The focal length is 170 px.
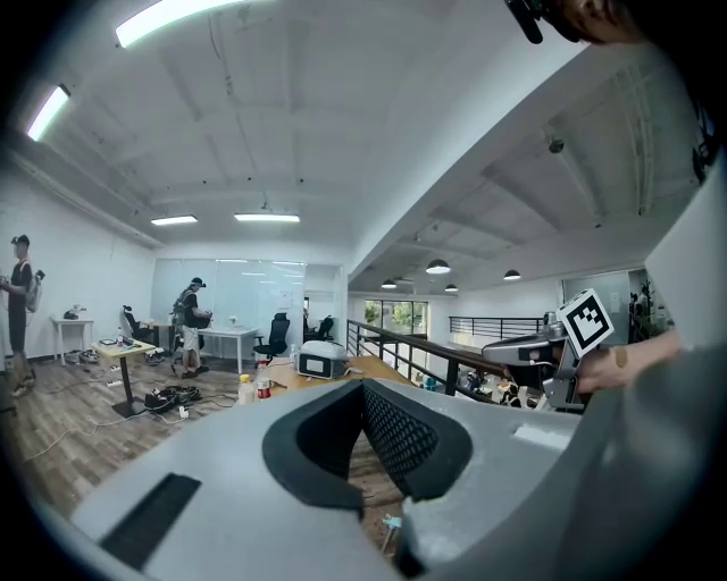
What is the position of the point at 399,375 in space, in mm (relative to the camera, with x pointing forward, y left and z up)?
(1203, -267, -623)

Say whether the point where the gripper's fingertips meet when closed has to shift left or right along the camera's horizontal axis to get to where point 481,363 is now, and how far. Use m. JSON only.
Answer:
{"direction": "right", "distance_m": 0.607}

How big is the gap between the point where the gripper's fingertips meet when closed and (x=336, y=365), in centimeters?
113.0

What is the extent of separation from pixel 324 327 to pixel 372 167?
4.46m

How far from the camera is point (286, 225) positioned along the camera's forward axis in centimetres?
403.3

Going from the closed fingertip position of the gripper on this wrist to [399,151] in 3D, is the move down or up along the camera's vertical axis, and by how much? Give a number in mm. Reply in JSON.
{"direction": "up", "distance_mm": 1697}

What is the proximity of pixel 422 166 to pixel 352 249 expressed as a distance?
310.4cm

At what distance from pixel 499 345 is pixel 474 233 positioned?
5597 mm

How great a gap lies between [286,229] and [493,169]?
4.72m

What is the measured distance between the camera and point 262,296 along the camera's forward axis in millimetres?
3744

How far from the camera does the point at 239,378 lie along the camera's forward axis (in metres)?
2.45

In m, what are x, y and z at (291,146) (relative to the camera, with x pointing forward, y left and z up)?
(2.211, 1.194, 2.413)

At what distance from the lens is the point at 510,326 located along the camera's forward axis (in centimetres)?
513.4

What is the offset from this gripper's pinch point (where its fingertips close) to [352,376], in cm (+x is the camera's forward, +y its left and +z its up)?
(106.4, 8.7, -55.7)

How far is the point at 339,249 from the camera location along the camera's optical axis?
14.133ft

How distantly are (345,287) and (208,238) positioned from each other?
155.06 inches

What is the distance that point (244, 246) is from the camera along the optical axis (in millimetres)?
3744

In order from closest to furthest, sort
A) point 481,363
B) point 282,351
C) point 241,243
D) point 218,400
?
1. point 481,363
2. point 218,400
3. point 282,351
4. point 241,243

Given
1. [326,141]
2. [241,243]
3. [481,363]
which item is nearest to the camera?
[481,363]

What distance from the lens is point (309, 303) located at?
607.5 centimetres

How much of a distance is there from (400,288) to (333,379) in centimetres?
606.6

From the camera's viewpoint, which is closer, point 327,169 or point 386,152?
point 386,152

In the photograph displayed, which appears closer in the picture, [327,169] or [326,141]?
[326,141]

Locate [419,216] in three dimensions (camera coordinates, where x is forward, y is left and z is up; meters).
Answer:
(1.546, -0.545, 0.745)

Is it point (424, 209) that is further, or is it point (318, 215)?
point (318, 215)

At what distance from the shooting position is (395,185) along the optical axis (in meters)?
1.75

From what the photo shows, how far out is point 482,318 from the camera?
6.26 metres
